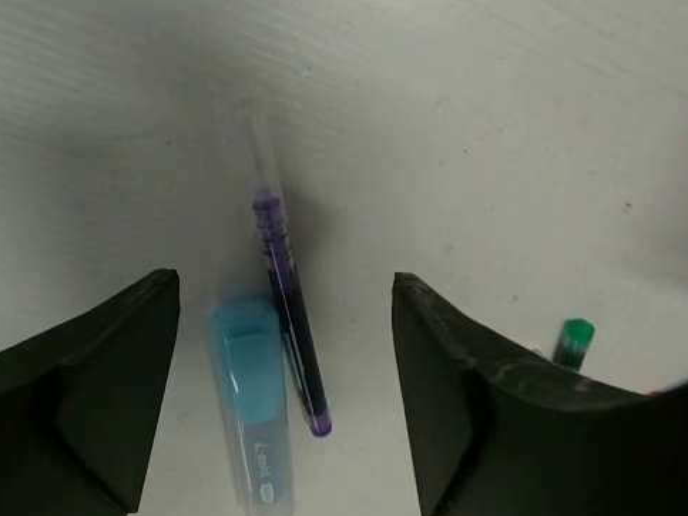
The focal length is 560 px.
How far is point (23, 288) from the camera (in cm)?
18.1
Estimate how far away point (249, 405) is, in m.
0.200
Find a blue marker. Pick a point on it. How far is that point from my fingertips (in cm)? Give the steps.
Where the fingertips would meet: at (282, 283), depth ≈ 14.9 cm
Blue marker: at (245, 325), depth ≈ 18.8 cm
Forward = object depth - fingertip depth = 18.8 - 14.9 = 3.9 cm
Right of the fingertips ≈ -1.4 cm
Down from the fingertips ≈ 1.8 cm
Distance = √(forward² + right² + down²) = √(3.9² + (-1.4)² + 1.8²) = 4.5 cm
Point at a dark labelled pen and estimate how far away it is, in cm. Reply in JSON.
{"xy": [238, 116], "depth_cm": 16.5}
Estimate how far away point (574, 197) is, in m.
0.200
